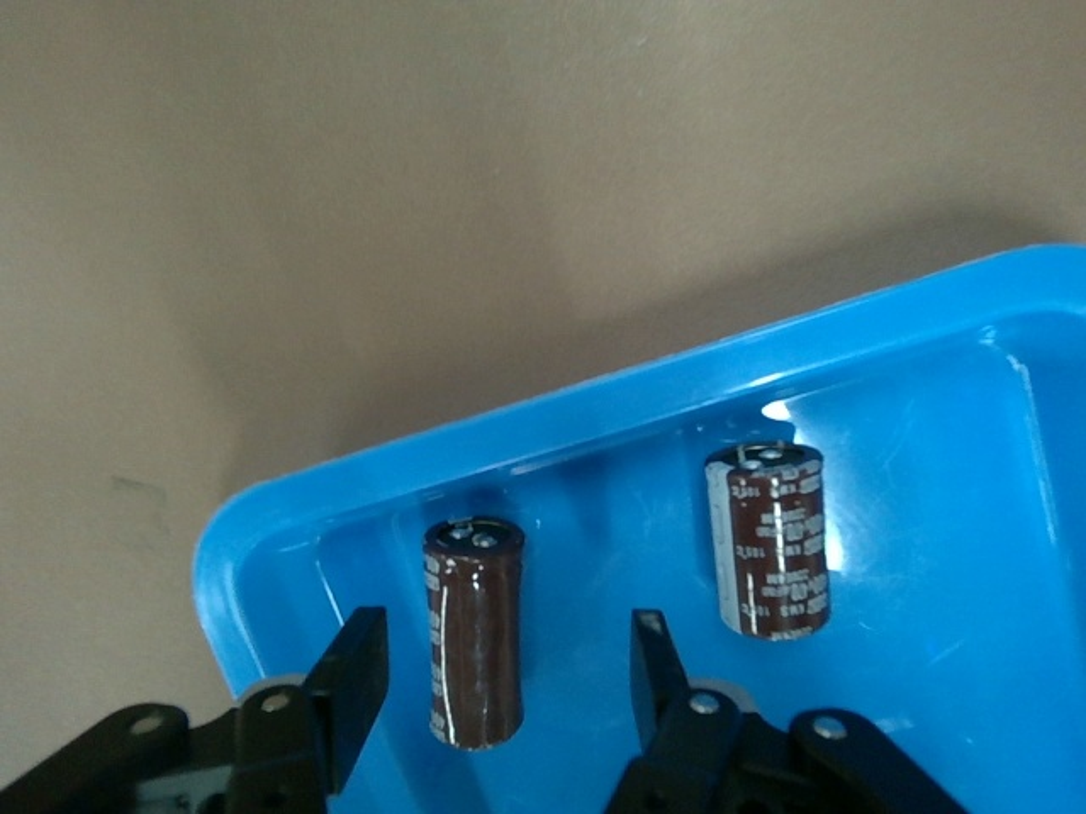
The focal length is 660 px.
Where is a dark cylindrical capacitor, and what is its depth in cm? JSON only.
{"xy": [472, 555], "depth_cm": 17.8}
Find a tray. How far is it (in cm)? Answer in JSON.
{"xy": [937, 389], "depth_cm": 17.8}
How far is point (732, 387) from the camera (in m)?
0.155
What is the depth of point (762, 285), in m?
0.181
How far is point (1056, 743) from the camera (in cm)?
19.5
